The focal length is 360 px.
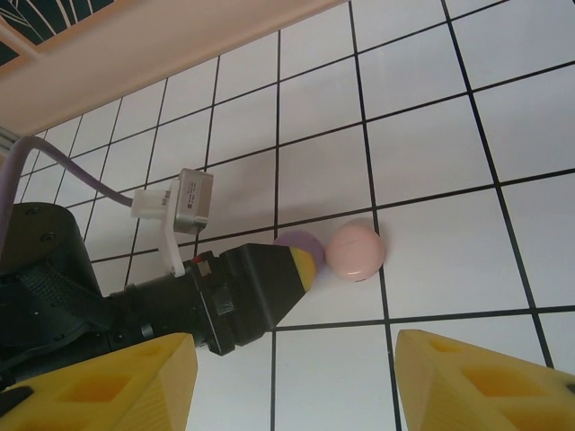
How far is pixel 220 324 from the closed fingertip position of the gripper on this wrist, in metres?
0.133

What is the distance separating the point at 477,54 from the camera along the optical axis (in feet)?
1.112

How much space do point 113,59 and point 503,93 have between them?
0.569 metres

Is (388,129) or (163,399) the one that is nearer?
(163,399)

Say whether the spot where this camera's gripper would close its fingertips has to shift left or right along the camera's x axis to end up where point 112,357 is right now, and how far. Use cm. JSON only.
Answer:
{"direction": "left", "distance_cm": 4.0}

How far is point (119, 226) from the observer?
1.537 feet

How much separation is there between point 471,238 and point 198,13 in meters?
0.472

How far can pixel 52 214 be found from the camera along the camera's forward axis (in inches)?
7.31

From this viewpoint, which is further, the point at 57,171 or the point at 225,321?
the point at 57,171

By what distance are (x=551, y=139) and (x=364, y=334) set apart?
215mm

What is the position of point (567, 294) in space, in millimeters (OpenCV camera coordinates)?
(189, 50, 237)

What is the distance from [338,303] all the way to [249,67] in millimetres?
346

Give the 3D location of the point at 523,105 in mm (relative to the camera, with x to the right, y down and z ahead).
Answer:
(202, -97, 300)

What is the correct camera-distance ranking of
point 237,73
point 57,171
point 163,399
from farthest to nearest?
point 57,171
point 237,73
point 163,399

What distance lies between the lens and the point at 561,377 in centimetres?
6.5

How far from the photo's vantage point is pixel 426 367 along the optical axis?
7.3 centimetres

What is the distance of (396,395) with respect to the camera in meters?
0.256

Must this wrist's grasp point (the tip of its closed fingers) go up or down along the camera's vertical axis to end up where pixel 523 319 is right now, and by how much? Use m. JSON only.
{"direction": "down", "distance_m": 0.034}

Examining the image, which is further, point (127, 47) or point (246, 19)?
point (127, 47)

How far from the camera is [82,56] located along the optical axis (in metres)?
0.575

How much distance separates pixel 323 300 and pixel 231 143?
0.764 feet

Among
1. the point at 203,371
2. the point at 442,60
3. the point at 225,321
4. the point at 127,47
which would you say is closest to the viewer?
the point at 225,321

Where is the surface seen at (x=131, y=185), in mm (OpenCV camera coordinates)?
(-217, -47, 493)

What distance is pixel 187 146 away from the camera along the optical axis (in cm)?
47.3

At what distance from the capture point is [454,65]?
1.133ft

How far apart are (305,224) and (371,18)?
0.885ft

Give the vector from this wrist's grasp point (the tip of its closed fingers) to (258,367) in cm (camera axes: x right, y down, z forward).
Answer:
(-2.7, 9.5, 21.6)
